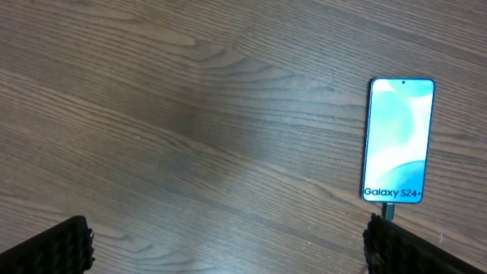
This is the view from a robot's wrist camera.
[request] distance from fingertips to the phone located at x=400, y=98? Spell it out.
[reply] Thirty-three centimetres
